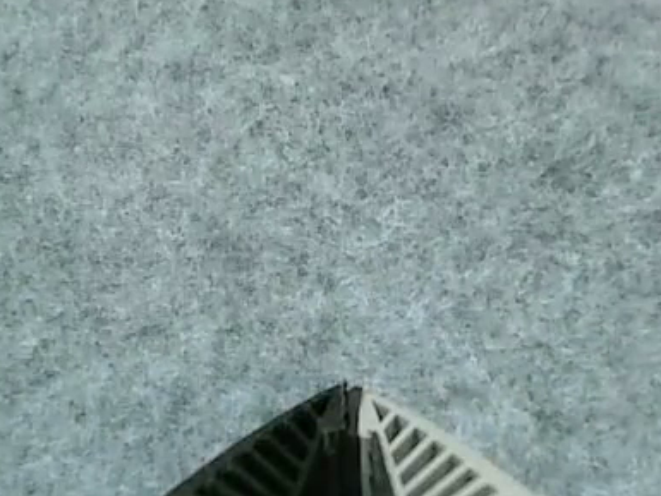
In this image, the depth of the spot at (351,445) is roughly 11.8 centimetres.
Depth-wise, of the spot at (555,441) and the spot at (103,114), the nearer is the spot at (555,441).
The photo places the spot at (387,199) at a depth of 13.4 centimetres.
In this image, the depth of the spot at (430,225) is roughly 13.2 centimetres.
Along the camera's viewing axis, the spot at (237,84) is 14.3 centimetres out.
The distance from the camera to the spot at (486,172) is 13.1 centimetres.
